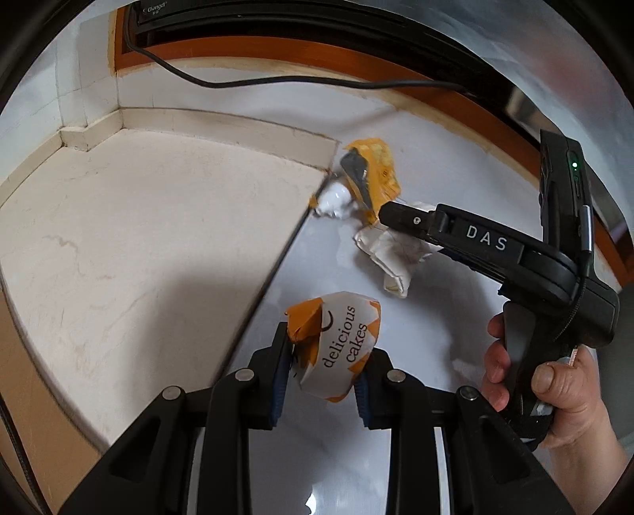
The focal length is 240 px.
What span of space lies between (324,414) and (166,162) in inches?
11.75

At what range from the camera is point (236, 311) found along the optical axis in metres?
0.153

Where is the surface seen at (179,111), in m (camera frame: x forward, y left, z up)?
(0.245, 0.187, 0.215)

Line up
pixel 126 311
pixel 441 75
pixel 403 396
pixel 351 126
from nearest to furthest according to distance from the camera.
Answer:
pixel 403 396, pixel 126 311, pixel 441 75, pixel 351 126

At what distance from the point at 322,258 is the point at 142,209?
175 mm

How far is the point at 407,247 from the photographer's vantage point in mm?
157

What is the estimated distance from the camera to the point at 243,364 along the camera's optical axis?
135mm

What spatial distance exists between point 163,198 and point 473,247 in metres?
0.248

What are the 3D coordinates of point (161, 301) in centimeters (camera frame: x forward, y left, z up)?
(14.2, 10.6, -2.3)

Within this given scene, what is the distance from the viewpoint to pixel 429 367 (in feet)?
0.512

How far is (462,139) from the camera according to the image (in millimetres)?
184

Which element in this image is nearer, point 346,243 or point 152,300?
point 152,300

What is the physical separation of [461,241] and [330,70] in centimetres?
19.8

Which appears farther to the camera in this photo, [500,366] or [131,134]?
[131,134]

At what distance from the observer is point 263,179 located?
0.237 m

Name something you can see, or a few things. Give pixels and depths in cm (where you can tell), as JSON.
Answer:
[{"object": "black cable", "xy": [254, 81]}, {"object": "cake wrapper", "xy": [341, 345], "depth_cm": 8.2}]

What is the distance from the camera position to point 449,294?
0.202 m

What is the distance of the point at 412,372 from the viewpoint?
15.2 cm
